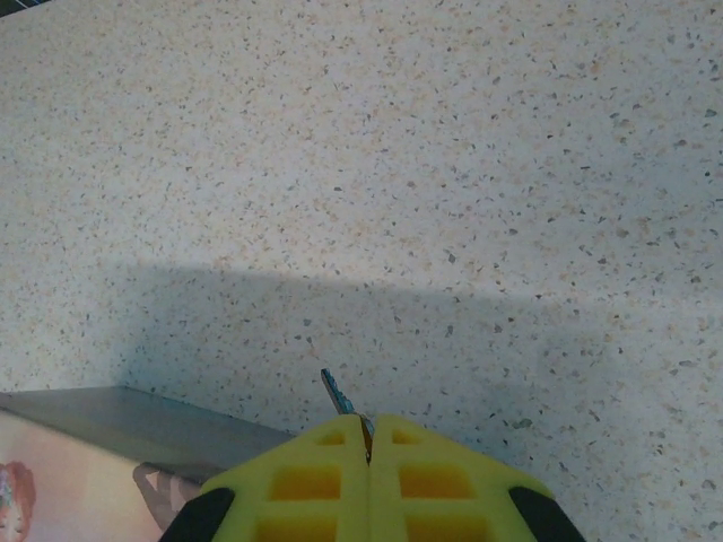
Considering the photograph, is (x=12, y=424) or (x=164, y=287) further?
(x=164, y=287)

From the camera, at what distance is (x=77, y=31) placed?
14.20 inches

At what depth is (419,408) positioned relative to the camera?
0.629ft

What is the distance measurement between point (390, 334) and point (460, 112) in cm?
11.0

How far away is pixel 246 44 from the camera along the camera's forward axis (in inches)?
10.86

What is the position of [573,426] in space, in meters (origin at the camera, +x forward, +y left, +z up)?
(0.167, -0.080, -0.057)

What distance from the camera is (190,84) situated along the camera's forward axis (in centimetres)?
29.1

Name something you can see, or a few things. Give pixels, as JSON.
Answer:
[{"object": "key", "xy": [336, 392]}]

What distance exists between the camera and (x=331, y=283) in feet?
0.724

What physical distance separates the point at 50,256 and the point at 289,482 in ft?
1.095

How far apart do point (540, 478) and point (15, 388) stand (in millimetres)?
346

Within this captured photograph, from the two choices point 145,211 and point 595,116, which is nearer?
point 595,116

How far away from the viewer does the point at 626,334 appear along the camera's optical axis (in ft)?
0.542

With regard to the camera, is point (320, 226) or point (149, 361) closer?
point (320, 226)

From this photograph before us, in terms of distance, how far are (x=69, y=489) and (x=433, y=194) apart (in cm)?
18.3

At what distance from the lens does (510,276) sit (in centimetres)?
18.6

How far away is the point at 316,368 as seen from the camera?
0.707 ft

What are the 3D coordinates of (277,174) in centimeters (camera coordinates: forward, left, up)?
(24.7, 4.8, 5.7)
